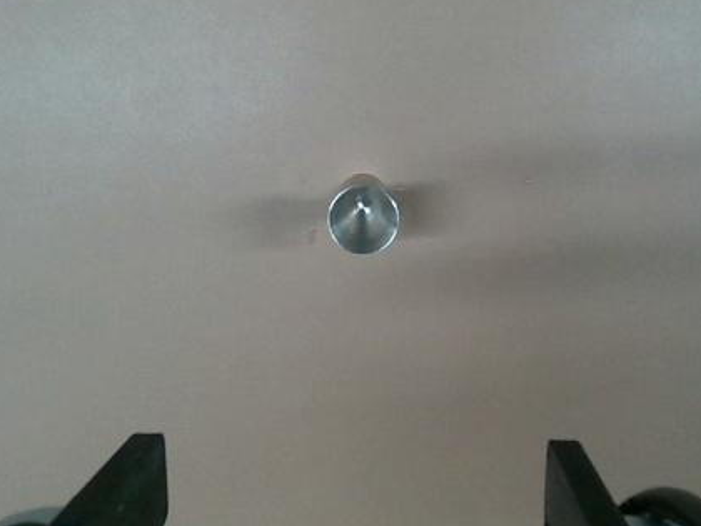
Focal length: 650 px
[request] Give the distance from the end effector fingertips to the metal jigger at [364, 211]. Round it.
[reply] 0.29 meters
